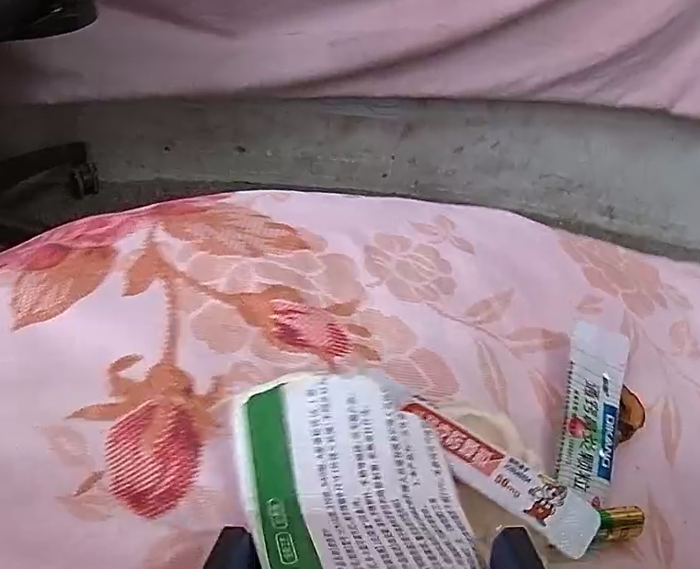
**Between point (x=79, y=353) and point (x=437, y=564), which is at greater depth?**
point (x=79, y=353)

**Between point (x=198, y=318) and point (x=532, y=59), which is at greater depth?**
point (x=532, y=59)

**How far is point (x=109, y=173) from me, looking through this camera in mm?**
1006 mm

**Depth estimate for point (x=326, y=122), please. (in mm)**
1018 mm

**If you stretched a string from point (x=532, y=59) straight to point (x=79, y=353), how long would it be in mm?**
935 mm

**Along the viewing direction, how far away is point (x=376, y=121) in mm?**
1027 mm

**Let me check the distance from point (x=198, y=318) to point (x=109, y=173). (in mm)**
967 mm

